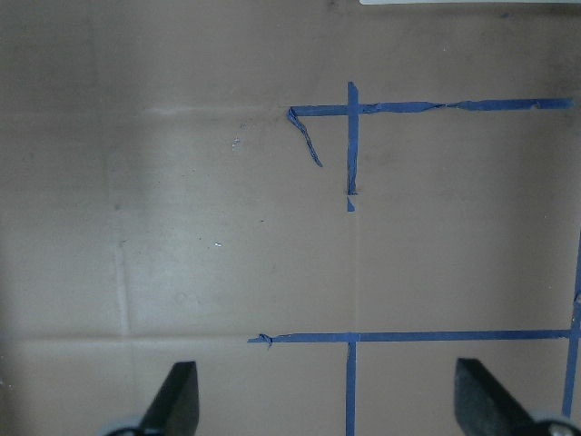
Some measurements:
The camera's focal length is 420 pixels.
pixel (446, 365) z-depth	46.2 cm
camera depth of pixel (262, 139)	42.5 cm
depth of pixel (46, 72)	41.8 cm
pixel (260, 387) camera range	47.2 cm
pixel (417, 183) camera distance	42.9 cm
